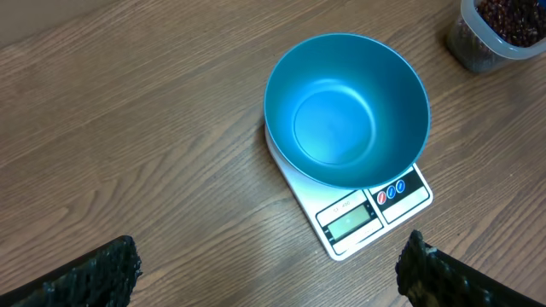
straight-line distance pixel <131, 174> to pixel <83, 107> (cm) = 11.9
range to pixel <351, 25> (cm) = 42.1
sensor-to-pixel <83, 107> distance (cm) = 36.8
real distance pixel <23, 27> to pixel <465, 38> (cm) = 60.9
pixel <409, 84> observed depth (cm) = 29.2
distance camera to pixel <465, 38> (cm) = 37.5
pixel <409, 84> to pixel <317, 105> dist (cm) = 10.3
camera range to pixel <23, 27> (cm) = 38.1
